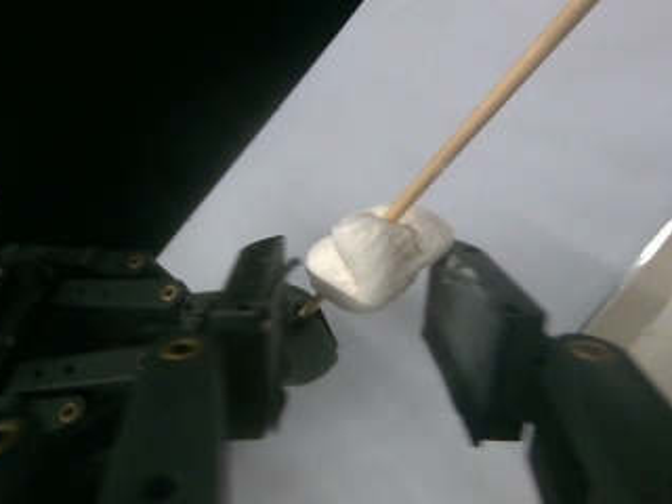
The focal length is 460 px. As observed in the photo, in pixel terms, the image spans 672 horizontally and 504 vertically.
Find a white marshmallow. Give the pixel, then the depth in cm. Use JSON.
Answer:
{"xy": [376, 257], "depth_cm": 8.6}

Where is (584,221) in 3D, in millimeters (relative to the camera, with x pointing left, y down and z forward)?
(-98, -12, 186)

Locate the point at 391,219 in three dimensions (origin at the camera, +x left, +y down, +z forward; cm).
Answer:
(-1.1, -0.6, 9.1)

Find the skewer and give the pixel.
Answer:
[486, 106]

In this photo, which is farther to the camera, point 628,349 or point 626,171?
point 626,171

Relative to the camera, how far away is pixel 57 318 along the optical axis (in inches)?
5.68

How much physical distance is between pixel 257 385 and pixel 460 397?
3.7cm

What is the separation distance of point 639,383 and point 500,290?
23 mm

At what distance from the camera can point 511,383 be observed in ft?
0.243

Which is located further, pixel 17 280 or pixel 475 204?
pixel 475 204

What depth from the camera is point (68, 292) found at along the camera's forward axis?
0.479 feet

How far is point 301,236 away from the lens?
29.9 centimetres

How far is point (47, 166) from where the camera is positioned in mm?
697

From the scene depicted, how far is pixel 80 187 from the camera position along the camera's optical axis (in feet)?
2.347

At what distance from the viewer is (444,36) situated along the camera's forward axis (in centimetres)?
30.4

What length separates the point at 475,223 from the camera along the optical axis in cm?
21.8

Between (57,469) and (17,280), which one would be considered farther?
(17,280)

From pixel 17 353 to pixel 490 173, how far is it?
208mm

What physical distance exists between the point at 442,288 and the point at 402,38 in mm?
292
